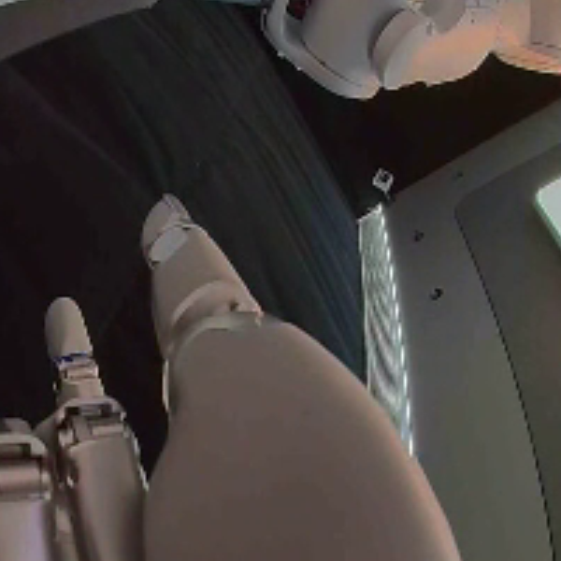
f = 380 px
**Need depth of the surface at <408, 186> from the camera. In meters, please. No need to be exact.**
Looking through the camera, the surface at <408, 186> is about 3.2 meters away.

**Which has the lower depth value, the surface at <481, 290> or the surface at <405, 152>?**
Looking at the surface at <481, 290> and the surface at <405, 152>, what sits nearer the lens is the surface at <481, 290>.

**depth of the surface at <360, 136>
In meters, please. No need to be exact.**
Seen from the camera, the surface at <360, 136> lies at a depth of 3.1 meters.

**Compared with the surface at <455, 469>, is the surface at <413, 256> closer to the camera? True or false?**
False

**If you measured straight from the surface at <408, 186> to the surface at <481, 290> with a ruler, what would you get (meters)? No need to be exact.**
A straight line from the surface at <408, 186> to the surface at <481, 290> would be 1.3 meters long.

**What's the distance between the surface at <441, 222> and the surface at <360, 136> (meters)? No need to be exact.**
The surface at <441, 222> and the surface at <360, 136> sit about 0.9 meters from each other.

